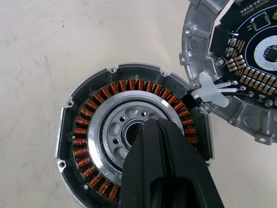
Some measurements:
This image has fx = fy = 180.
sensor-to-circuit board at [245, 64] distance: 91 mm.
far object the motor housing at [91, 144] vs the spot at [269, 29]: The motor housing at [91, 144].
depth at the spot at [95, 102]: 114 mm.
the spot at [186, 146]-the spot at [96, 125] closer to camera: The spot at [186, 146].
